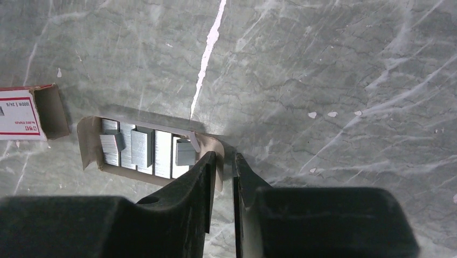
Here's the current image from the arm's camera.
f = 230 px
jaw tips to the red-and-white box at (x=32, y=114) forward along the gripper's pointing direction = 2.7 cm
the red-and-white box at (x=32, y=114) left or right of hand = Left
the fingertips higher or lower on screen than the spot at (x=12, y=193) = Higher
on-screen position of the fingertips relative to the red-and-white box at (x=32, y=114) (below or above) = Below
